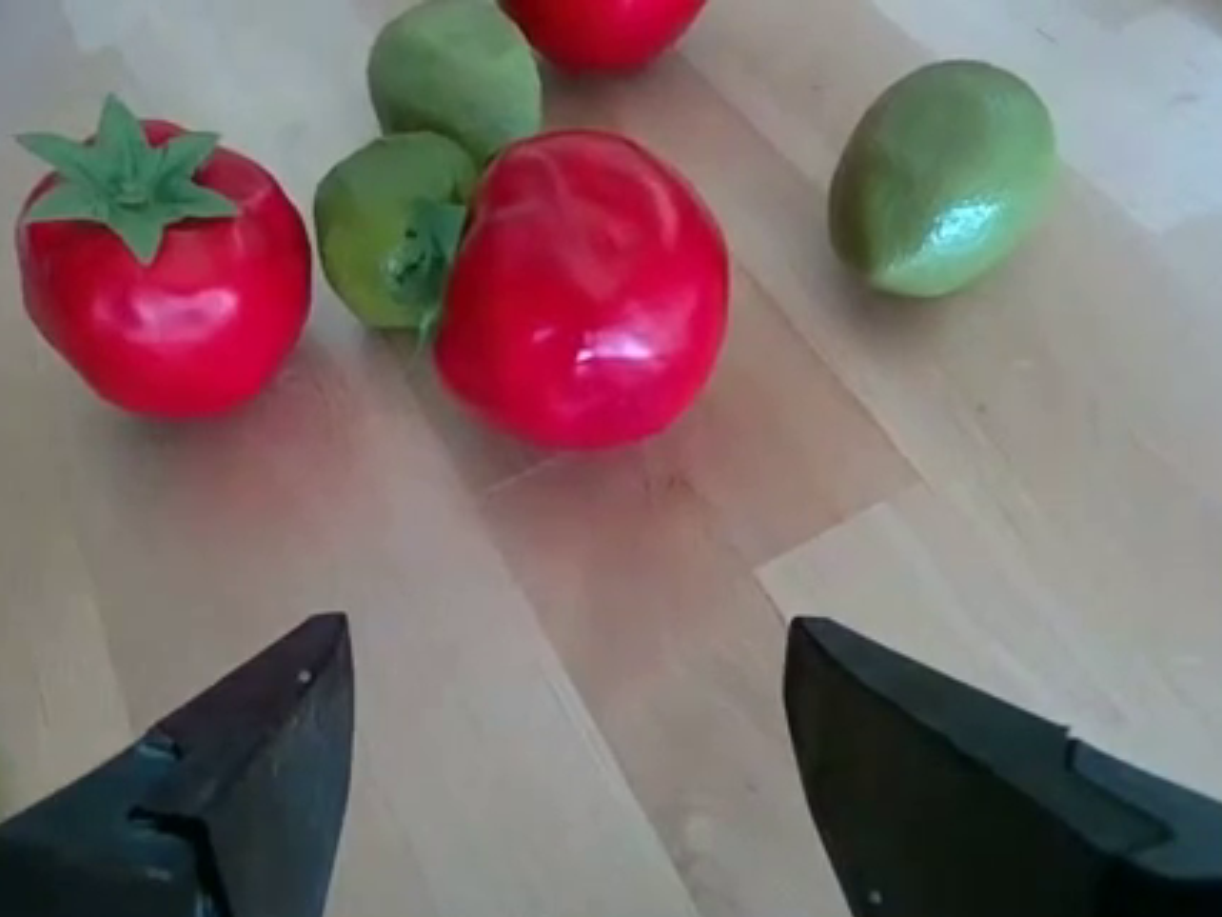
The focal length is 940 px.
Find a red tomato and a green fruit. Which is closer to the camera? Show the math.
Red tomato: pixel (586, 289), depth: about 18.5 cm
Green fruit: pixel (940, 184), depth: about 21.2 cm
Compare the depths: 18.5 < 21.2
Closer: red tomato
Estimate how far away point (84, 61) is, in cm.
33.4
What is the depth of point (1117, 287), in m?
0.234
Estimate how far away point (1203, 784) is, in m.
0.178
